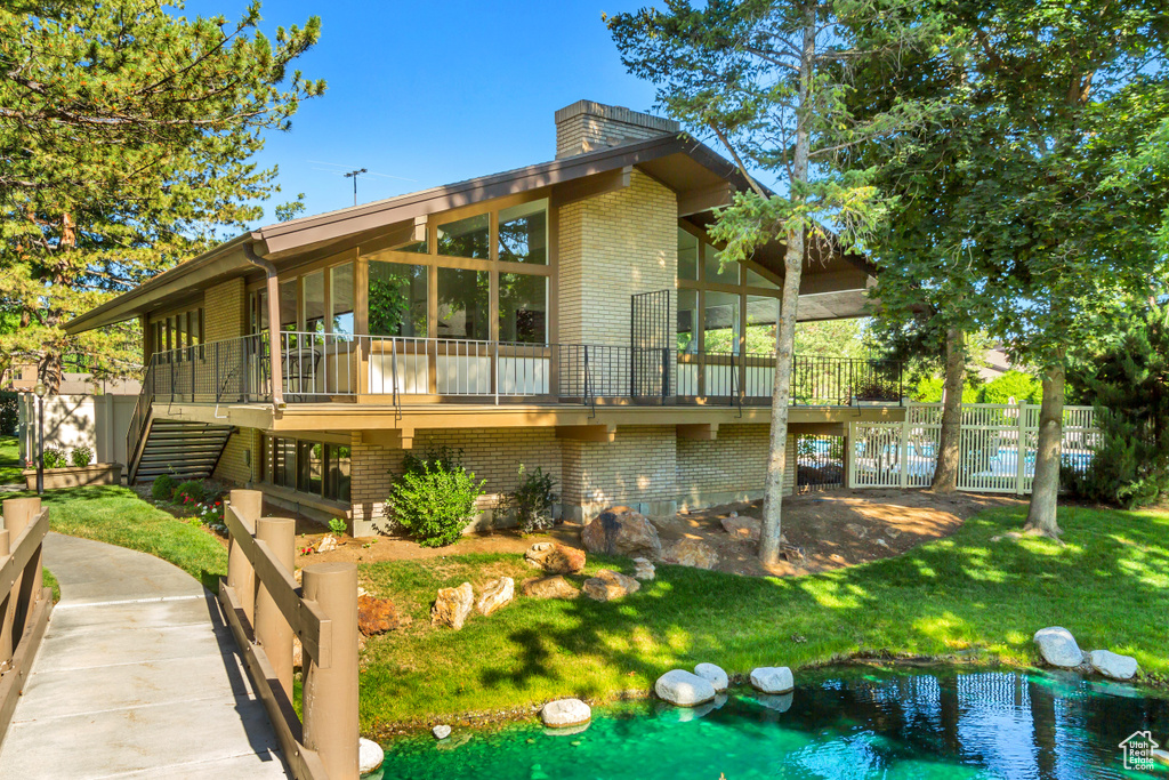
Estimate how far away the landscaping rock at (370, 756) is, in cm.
689.5
